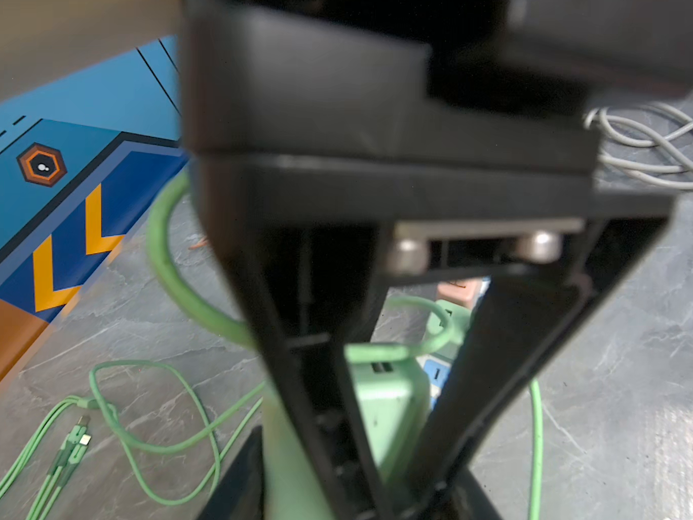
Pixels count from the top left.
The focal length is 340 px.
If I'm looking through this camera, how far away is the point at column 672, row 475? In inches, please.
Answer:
Somewhere near 8.9 inches.
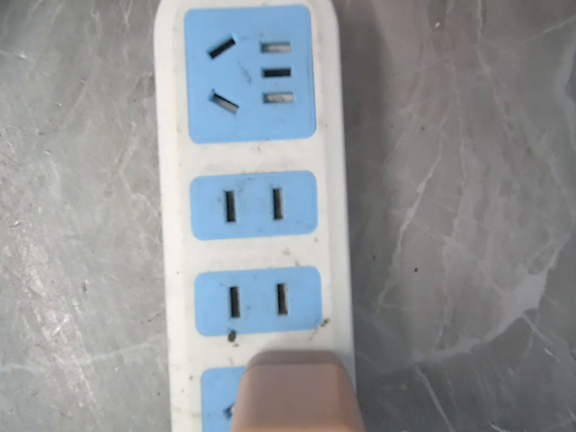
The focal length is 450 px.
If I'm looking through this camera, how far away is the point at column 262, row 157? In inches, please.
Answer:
Somewhere near 4.8 inches.
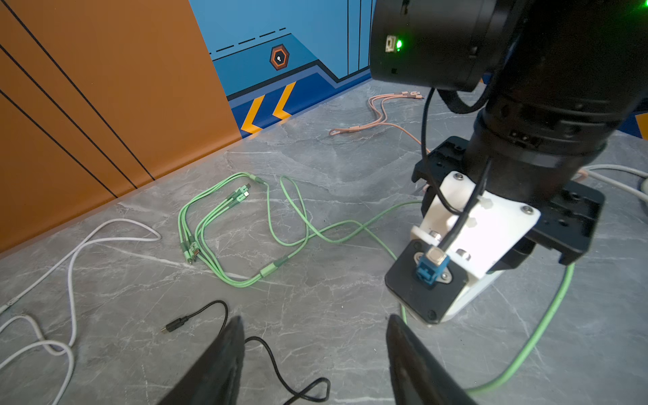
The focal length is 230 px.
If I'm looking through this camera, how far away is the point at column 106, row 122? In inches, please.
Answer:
Somewhere near 15.1 inches.
